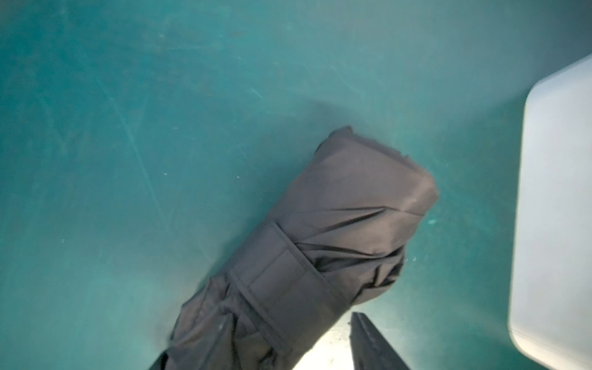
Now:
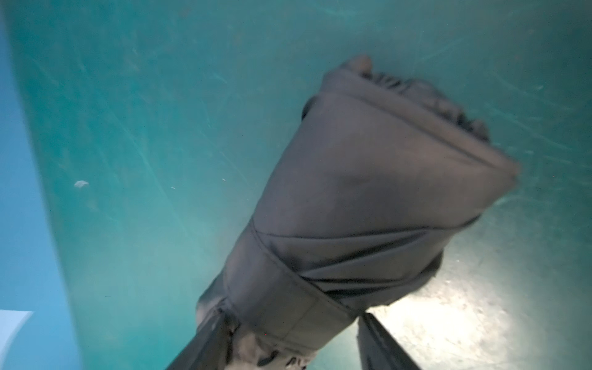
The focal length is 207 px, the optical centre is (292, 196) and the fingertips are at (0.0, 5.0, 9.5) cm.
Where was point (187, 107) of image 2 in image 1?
[212, 103]
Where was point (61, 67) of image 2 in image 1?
out of view
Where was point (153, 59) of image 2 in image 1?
[184, 51]
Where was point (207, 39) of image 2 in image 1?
[252, 61]
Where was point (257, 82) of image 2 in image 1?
[290, 107]
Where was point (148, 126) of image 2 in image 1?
[151, 104]
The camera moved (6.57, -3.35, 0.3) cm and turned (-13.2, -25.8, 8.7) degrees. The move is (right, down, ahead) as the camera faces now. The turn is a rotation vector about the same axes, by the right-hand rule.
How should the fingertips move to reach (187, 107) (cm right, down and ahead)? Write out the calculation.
In image 1: (212, 103)
Lens distortion: small
Without the rotation = (212, 103) rotated by (13.2, 25.8, -8.7) degrees = (288, 57)
Disparity in x = 288 - 187 = 101 px
Pixels from centre = 288 - 292 = -4 px
Depth = (focal length * move right - pixels from centre * move ahead) / disparity = (207 * 6.57 - (-4) * 0.3) / 101 = (1359.99 - (-1.2)) / 101 = 1361.19 / 101 = 13.5 cm
Right of the camera ~ -6.9 cm
Down from the camera ~ -5.5 cm
From the fingertips = (right, down, depth) - fingertips = (-6.9, -5.5, 13.5) - (0.0, 5.0, 9.5) = (-6.9, -10.5, 4.0) cm
Between the fingers? no
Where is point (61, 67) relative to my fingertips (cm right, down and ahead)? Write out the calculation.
In image 1: out of view, so can't triangulate
Depth by eye ~ 17.3 cm
Right of the camera ~ -19.3 cm
Down from the camera ~ -10.2 cm
From the fingertips = (right, down, depth) - fingertips = (-19.3, -10.2, 17.3) - (0.0, 5.0, 9.5) = (-19.3, -15.2, 7.8) cm
Between the fingers? no
